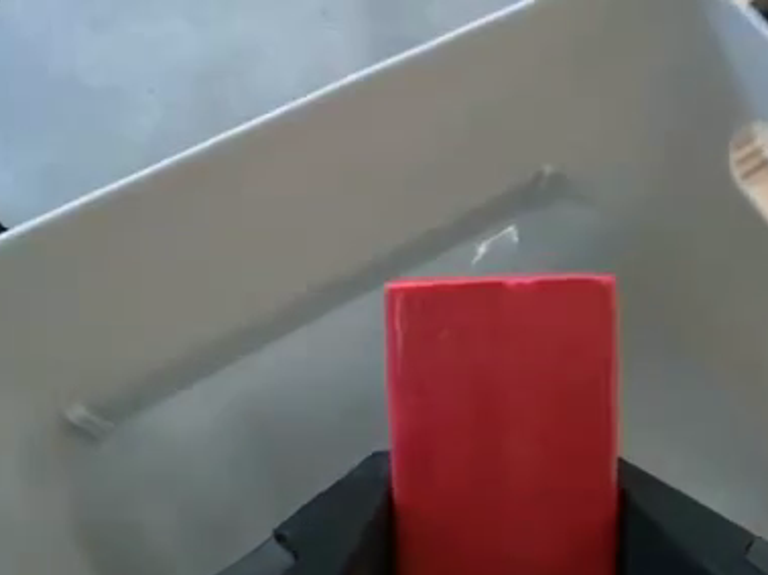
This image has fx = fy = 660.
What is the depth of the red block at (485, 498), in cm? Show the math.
Real size ~ 3.0 cm
Endpoints: (390, 500), (617, 496)
Size in pixels = sqrt((617 - 390)**2 + (500 - 496)**2) = 227 px
Depth = focal length * real size / size in pixels = 660 * 3.0 / 227 = 8.7 cm
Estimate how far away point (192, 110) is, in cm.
21.3
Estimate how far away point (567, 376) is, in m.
0.086
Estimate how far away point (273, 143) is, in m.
0.123
